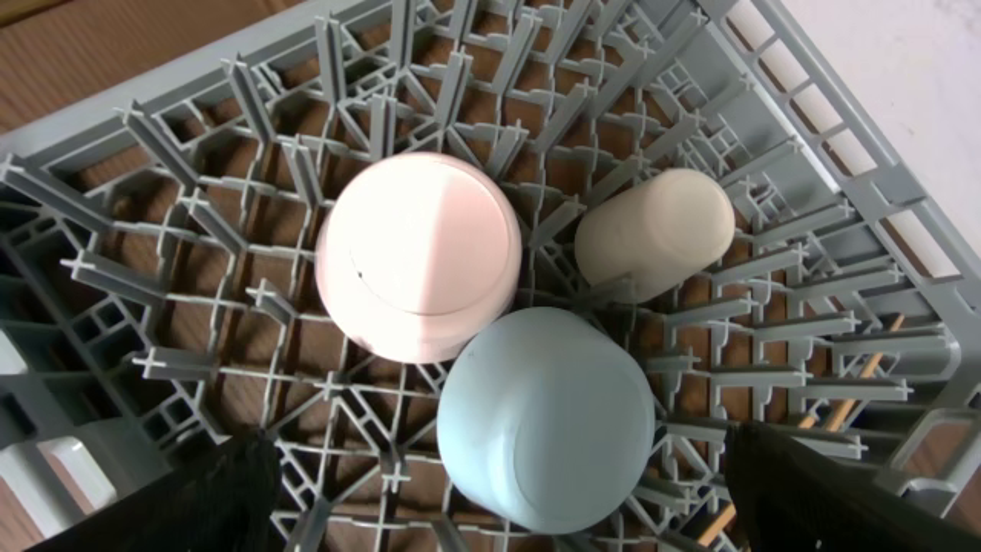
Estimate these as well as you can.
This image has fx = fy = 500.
How far apart are the jaw tips and the white bowl at (417,252)?
Answer: Something like 16.4 cm.
Check whether the blue bowl at (546,414) sits less than 20 cm away from the jaw tips. True or false?
Answer: True.
